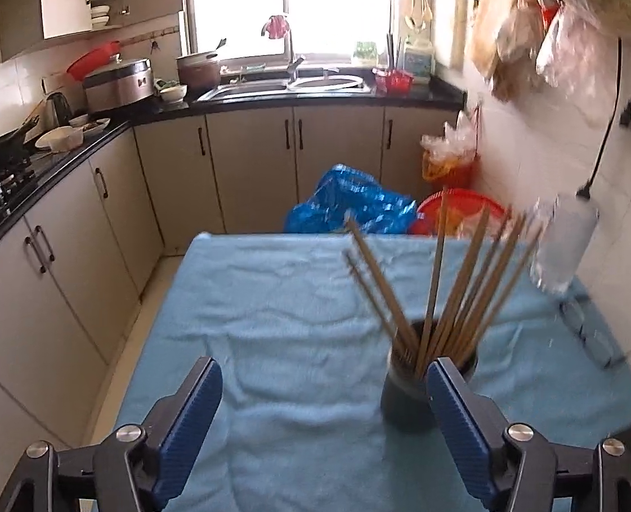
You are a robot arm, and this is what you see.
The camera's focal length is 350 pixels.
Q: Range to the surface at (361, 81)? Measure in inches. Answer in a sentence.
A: The surface at (361, 81) lies at roughly 57.5 in from the camera.
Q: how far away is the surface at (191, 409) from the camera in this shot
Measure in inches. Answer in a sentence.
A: The surface at (191, 409) has a depth from the camera of 3.5 in.
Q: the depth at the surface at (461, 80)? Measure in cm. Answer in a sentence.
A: The surface at (461, 80) sits 123.5 cm from the camera.
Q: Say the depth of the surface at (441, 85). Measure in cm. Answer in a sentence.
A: The range from the camera to the surface at (441, 85) is 143.8 cm.
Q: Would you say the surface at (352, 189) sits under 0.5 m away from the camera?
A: no
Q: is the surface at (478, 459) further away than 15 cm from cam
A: no
